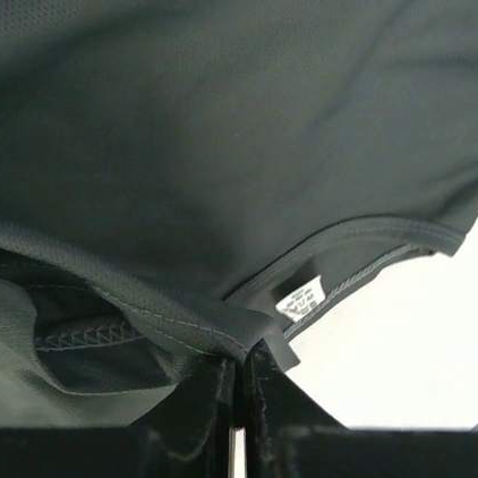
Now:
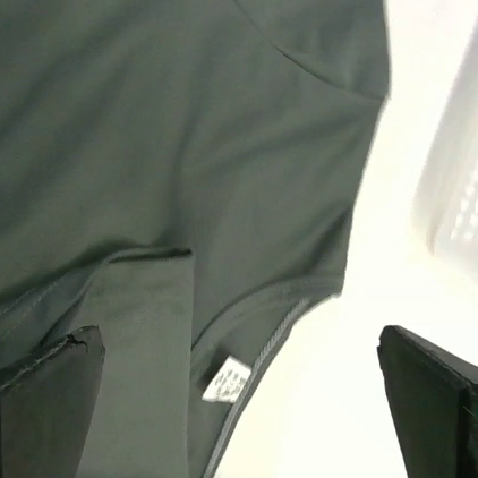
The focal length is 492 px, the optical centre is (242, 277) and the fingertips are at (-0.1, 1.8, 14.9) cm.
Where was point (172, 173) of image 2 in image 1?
[368, 49]
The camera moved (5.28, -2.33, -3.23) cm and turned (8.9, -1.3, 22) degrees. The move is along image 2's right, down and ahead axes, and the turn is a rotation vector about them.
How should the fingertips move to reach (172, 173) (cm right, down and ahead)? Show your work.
Match in image 1: (368, 49)
Lens distortion: small
Corrected for the turn = (368, 49) rotated by (-8.9, 1.3, -22) degrees = (296, 104)
Disparity in x = 296 - 172 = 124 px
Pixels from centre = 296 - 242 = 54 px
Depth = (focal length * move right - pixels from centre * move ahead) / disparity = (492 * 5.28 - 54 * (-3.23)) / 124 = (2597.76 - (-174.42)) / 124 = 2772.18 / 124 = 22.4 cm
Right of the camera = (x - centre x) * depth / focal length = (172 - 242) * 22.4 / 492 = -3.2 cm
Down from the camera = (y - centre y) * depth / focal length = (173 - 277) * 22.4 / 492 = -4.7 cm
From the fingertips = (right, down, depth) - fingertips = (-3.2, -4.7, 22.4) - (-0.1, 1.8, 14.9) = (-3.1, -6.5, 7.5) cm
Is that point where the fingertips would close? no
